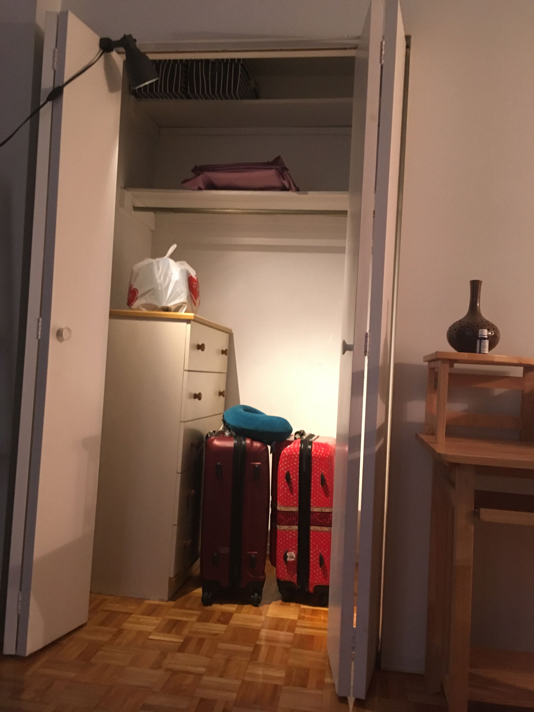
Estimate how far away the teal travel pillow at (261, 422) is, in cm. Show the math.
Endpoints: (223, 413), (291, 433)
Actual span ≈ 31.1 cm
Apparent span = sqrt((291 - 223)^2 + (433 - 413)^2) = 71 px
Focal length ≈ 600 px
Depth = focal length * actual span / apparent span = 600 * 31.1 / 71 = 262.8 cm
